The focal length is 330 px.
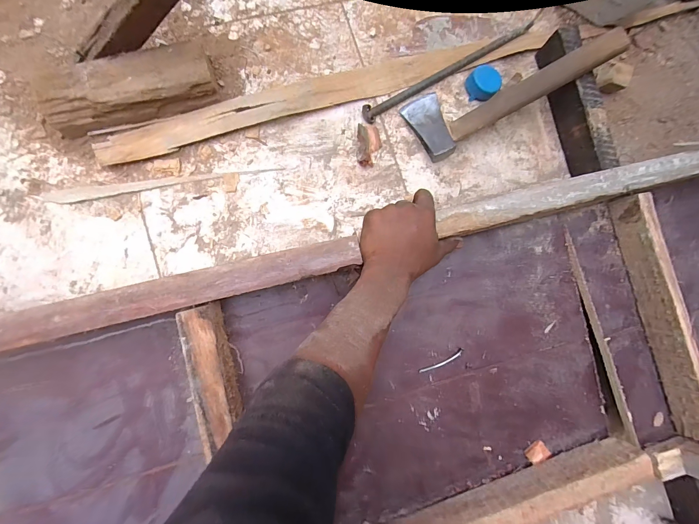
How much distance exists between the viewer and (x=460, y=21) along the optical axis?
1.917 ft

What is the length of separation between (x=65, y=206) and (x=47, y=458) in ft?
1.073

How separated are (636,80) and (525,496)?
0.744m

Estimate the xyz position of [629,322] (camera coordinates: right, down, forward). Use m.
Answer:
(0.402, 0.088, 0.476)

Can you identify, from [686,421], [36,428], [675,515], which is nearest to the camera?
[36,428]

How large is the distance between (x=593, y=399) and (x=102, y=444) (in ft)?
2.195

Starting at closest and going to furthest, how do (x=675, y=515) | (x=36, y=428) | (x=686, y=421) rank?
(x=36, y=428)
(x=686, y=421)
(x=675, y=515)

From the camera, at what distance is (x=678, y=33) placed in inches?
25.72

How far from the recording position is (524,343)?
477mm

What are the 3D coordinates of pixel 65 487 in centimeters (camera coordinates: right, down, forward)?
(-33.8, 26.8, 39.4)

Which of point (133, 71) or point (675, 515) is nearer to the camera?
point (133, 71)

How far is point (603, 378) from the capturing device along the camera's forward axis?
1.590 ft

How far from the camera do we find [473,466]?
0.465 meters

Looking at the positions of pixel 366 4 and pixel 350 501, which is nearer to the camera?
pixel 350 501

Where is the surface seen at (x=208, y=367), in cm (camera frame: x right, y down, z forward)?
(-15.9, 11.9, 37.4)

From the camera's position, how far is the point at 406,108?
554mm

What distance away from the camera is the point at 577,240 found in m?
0.486

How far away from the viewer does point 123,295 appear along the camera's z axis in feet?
1.178

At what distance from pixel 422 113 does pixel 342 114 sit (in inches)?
5.15

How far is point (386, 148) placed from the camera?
54.5cm

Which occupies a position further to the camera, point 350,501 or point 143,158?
point 143,158

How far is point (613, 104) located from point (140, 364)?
893 mm

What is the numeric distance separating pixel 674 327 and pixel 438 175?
380 mm
